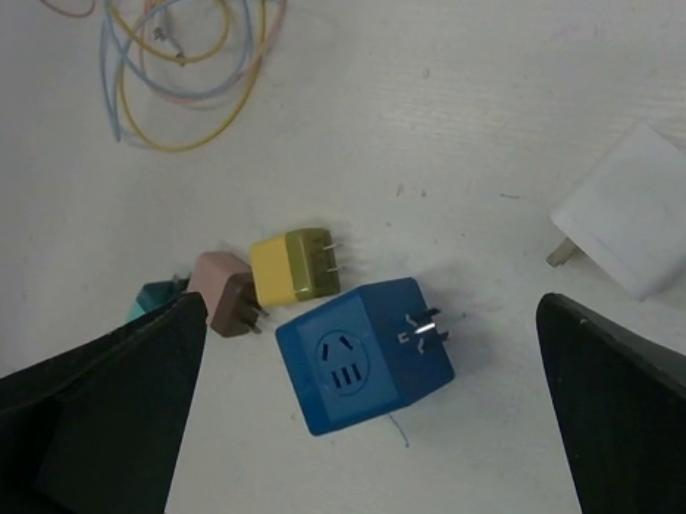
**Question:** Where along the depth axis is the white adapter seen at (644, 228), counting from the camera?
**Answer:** approx. 22.5 centimetres

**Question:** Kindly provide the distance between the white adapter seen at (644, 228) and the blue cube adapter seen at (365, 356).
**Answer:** approx. 13.3 centimetres

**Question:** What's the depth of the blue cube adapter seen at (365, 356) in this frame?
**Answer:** approx. 27.0 centimetres

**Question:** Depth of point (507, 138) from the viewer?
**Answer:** approx. 28.6 centimetres

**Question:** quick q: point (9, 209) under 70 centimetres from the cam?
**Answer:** yes

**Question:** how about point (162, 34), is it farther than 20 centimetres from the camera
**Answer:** yes

